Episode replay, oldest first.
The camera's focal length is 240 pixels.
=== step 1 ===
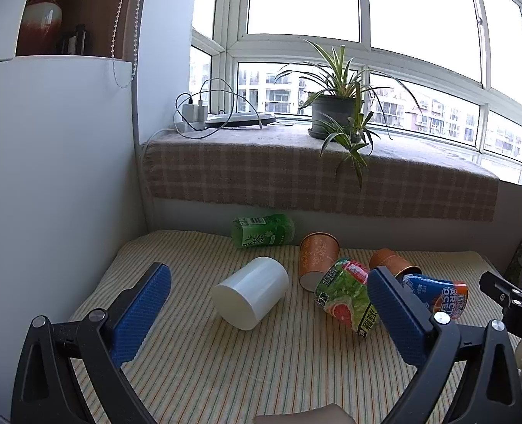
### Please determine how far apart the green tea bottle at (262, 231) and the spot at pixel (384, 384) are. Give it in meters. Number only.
0.334

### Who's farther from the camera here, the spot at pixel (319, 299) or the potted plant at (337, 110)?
potted plant at (337, 110)

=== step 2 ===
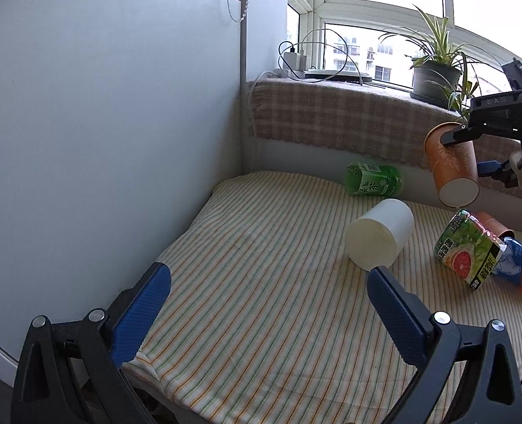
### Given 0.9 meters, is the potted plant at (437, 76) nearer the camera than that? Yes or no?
yes

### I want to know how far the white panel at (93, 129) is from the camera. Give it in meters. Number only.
0.199

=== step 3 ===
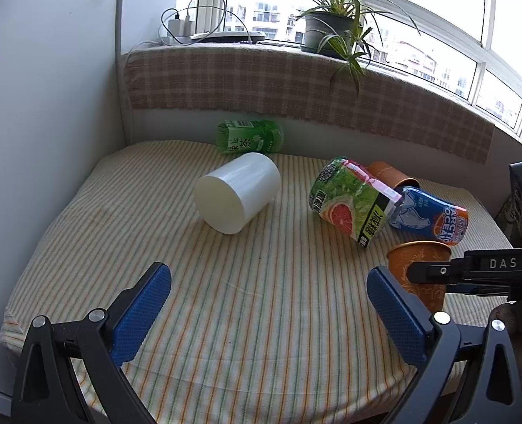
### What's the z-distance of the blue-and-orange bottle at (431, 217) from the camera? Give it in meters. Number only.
0.263

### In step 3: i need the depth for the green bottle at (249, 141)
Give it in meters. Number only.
0.398

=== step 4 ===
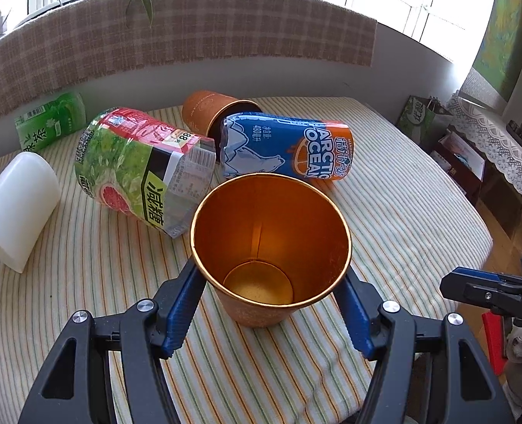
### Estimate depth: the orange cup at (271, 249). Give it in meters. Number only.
0.154

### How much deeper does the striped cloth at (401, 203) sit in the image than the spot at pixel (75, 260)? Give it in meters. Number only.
0.100

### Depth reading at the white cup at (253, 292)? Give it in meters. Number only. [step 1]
0.275

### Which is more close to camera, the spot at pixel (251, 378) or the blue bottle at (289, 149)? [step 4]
spot at pixel (251, 378)

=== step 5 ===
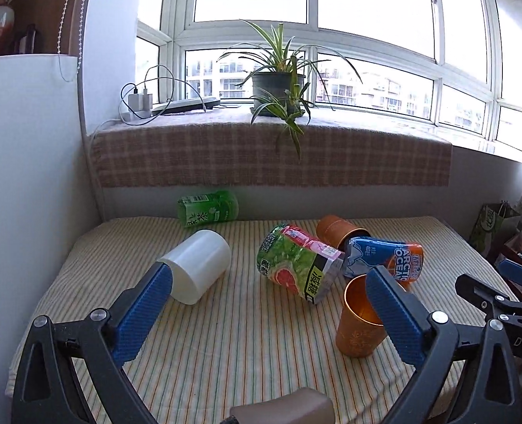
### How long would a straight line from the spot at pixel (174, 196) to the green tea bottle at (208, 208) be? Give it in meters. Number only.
0.113

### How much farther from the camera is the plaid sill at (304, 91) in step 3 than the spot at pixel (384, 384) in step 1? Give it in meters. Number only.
0.200

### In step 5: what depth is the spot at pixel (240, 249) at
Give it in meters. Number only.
0.402

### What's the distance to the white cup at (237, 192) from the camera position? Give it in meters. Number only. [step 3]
0.234

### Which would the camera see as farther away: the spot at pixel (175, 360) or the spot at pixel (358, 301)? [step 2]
spot at pixel (358, 301)

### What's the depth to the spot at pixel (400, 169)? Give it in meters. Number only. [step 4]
0.294

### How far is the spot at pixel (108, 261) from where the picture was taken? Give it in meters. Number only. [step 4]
0.157

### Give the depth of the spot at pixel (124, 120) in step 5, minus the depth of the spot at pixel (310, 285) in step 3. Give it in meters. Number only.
0.310

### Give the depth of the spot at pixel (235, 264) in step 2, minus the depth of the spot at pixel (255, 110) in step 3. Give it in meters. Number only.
-0.150

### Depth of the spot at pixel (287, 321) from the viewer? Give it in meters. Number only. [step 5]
0.274

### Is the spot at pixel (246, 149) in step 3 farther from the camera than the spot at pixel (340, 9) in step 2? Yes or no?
no

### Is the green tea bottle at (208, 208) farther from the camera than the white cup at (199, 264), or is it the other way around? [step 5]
green tea bottle

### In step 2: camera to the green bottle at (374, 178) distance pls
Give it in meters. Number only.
0.392

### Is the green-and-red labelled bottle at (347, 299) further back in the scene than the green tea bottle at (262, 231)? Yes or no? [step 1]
no

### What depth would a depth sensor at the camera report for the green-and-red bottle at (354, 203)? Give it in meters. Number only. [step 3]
0.245

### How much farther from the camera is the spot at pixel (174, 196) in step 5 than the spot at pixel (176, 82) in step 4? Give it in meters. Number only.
0.183

